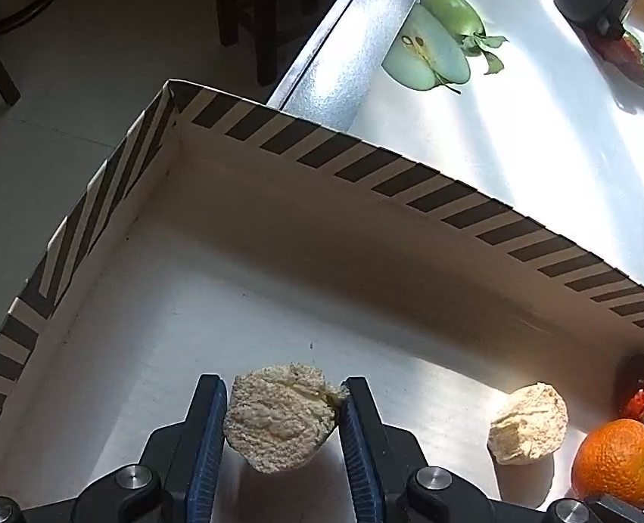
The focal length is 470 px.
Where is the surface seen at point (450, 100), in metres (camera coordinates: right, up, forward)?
(0.060, 0.075, 0.202)

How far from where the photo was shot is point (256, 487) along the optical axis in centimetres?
12.4

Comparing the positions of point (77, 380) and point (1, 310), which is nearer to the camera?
point (77, 380)

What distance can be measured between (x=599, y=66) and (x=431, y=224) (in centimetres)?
21.4

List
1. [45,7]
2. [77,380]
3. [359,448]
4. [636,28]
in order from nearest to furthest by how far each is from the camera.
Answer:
1. [359,448]
2. [77,380]
3. [636,28]
4. [45,7]

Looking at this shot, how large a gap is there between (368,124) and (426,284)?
7.0 centimetres

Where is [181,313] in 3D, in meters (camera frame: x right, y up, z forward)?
(-0.044, -0.016, 0.141)

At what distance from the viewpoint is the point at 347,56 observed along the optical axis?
0.684 feet

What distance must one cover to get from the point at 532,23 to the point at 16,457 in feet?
1.13

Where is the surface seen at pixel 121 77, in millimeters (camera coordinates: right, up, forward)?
(-562, 536, 1174)

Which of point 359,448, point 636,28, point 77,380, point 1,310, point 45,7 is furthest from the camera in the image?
point 45,7

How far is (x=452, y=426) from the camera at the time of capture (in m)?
0.14

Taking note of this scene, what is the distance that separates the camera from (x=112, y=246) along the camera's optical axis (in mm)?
138

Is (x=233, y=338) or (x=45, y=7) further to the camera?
(x=45, y=7)

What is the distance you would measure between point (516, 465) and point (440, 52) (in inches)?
7.33

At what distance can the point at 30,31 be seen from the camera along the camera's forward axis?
48.98 inches

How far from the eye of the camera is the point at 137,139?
0.413 ft

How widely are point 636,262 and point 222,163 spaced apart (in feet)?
0.63

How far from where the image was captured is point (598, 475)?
114mm

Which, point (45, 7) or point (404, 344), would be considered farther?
point (45, 7)

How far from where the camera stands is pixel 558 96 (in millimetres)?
225

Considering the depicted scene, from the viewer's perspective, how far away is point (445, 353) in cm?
15.0

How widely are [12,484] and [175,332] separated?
7.4 cm
